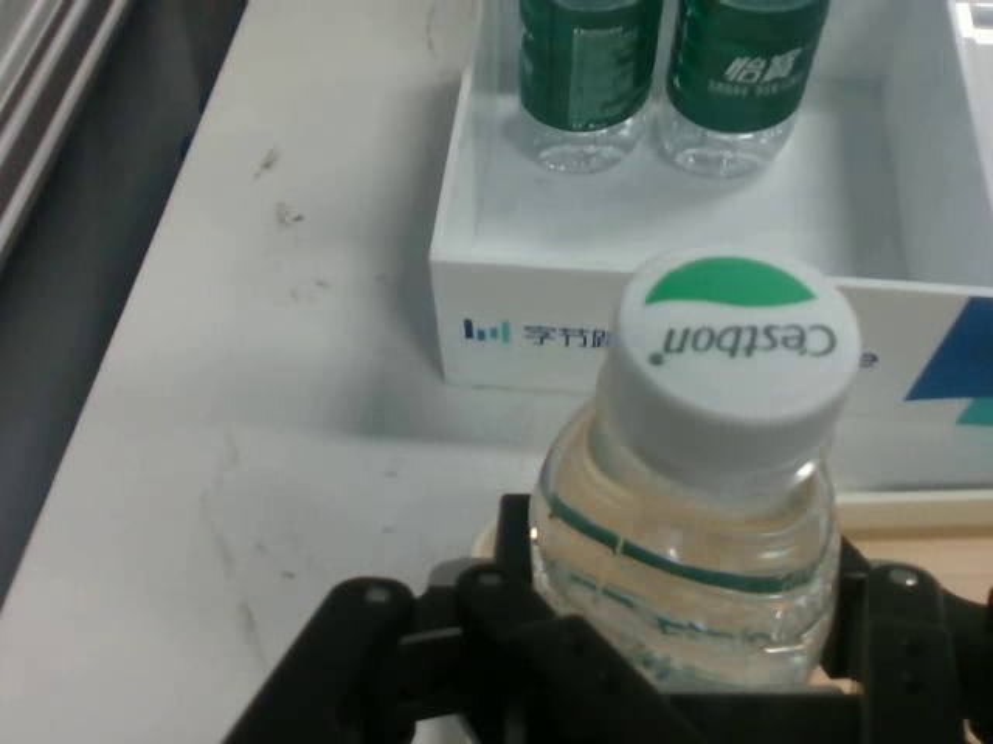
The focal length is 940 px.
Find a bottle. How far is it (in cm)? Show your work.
Pixel: (742, 53)
Endpoints: (669, 71), (802, 94)
Apparent size = sqrt((802 - 669)^2 + (94 - 71)^2) = 135 px
True size ≈ 5.7 cm
Distance from the camera = focal length * true size / apparent size = 940 * 5.7 / 135 = 39.7 cm
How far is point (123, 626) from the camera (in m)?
0.34
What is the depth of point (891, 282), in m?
0.31
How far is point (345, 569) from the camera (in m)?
0.34
